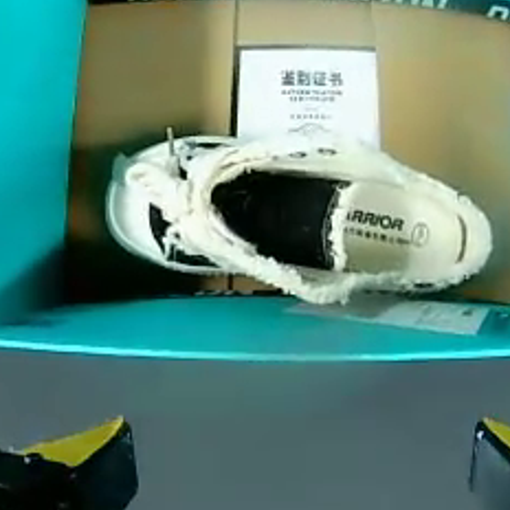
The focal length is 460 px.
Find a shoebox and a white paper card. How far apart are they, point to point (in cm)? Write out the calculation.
Shoebox: pixel (113, 25), depth: about 33.6 cm
White paper card: pixel (289, 86), depth: about 34.5 cm
Difference across the image: about 16.8 cm
Depth difference = 34.5 - 33.6 = 0.9 cm
Distance = sqrt(difference across the image^2 + depth difference^2) = sqrt(16.8^2 + 0.9^2) = 16.8 cm
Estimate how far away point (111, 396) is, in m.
0.348
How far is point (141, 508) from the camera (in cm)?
35.1
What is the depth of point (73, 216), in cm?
33.8
